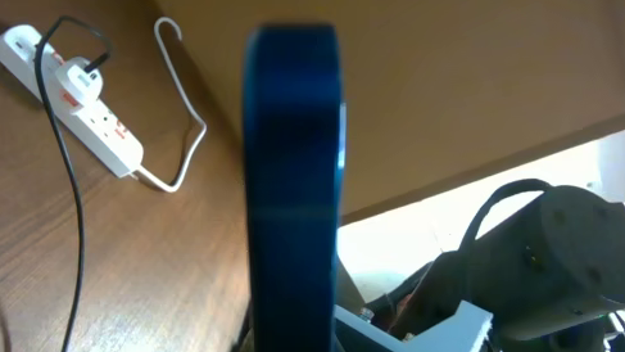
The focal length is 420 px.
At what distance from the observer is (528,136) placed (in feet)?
2.873

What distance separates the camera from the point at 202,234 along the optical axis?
0.675 meters

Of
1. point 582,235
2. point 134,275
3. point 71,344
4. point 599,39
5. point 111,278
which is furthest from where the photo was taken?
point 599,39

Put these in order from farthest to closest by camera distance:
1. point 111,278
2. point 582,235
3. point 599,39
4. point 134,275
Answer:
point 599,39 → point 134,275 → point 111,278 → point 582,235

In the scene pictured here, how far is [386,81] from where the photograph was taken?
0.871 m

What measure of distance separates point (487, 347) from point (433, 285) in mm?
42

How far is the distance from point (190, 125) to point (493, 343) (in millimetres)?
685

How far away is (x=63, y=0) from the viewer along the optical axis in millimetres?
592

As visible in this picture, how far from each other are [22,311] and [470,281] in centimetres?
37.7

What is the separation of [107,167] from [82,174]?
0.045 metres

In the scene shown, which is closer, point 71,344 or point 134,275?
point 71,344

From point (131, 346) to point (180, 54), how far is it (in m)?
0.619

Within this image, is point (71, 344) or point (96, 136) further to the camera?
point (96, 136)

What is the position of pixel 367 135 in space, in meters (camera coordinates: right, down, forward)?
(0.118, -0.086, 0.916)

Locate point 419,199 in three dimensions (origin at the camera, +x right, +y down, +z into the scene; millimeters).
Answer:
(239, 55, 951)

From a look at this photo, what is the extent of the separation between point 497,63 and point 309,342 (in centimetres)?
88.6

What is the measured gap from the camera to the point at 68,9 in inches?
23.46

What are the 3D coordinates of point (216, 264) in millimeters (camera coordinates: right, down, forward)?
(-160, 146, 679)

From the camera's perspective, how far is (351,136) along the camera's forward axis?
92.2cm

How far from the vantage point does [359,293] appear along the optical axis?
9.998ft

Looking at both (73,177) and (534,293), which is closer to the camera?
(534,293)

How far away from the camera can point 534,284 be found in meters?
0.181

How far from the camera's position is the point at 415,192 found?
94.6 cm
